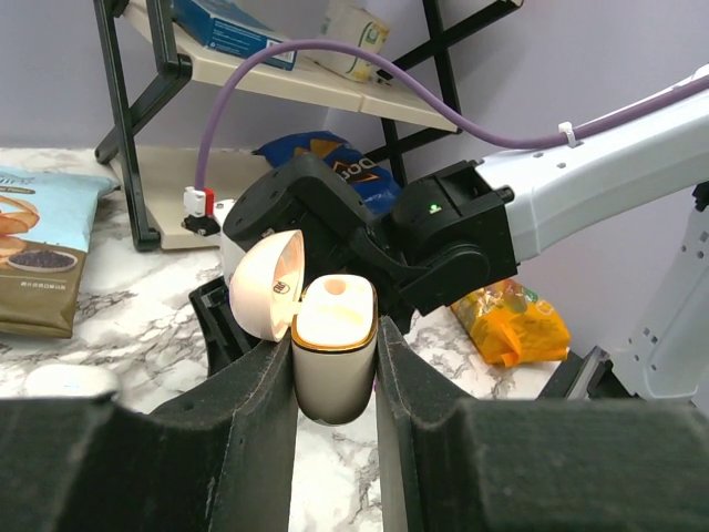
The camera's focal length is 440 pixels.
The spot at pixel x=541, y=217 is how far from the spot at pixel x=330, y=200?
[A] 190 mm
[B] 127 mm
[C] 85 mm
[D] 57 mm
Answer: B
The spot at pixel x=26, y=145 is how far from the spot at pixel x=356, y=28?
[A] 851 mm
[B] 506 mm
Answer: B
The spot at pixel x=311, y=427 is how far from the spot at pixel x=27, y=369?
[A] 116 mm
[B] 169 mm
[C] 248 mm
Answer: C
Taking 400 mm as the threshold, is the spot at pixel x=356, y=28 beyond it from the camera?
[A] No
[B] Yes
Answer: B
